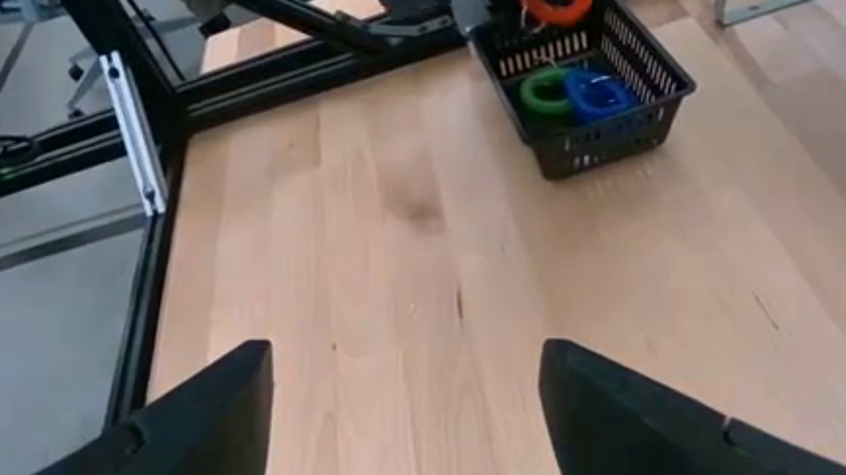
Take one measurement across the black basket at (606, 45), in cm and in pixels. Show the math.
Real size ≈ 11.8 cm
Edge pixels: (511, 115), (658, 41)
Size in pixels = √((658 − 511)² + (115 − 41)²) = 165 px
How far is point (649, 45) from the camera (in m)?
0.440
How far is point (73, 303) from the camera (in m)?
1.833
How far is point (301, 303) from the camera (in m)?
0.464
